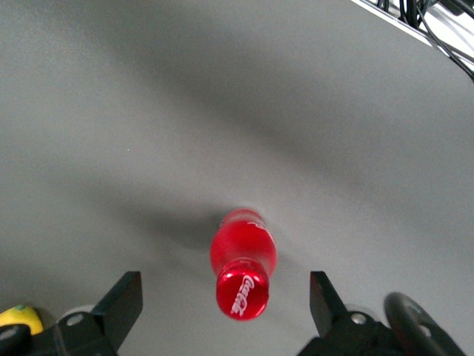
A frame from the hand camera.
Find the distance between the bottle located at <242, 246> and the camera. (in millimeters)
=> roughly 178 mm
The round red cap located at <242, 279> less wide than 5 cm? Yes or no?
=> yes
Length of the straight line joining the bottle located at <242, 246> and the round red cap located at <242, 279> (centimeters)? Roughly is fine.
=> roughly 4 cm
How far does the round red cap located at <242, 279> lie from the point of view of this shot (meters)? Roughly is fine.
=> roughly 0.14 m
